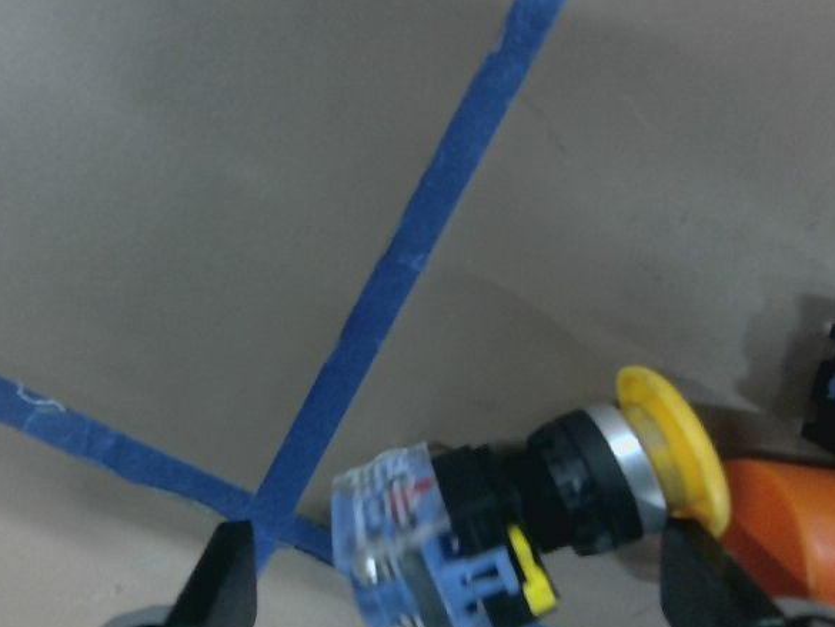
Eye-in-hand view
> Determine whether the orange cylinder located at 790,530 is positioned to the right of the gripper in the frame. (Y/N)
Y
